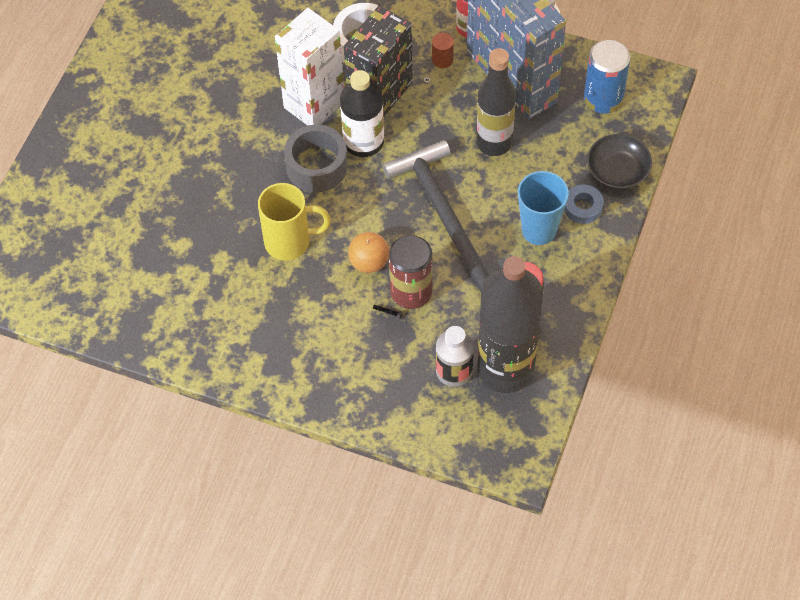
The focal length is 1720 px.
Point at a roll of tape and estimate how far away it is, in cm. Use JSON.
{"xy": [584, 213], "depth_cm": 275.5}
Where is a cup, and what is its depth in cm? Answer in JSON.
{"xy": [541, 206], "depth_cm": 275.0}
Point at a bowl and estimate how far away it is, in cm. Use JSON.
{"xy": [619, 161], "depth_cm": 282.0}
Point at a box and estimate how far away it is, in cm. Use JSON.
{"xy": [525, 45], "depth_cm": 272.0}
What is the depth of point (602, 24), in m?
4.03
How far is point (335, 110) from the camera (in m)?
2.88
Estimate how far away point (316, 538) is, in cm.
342.3
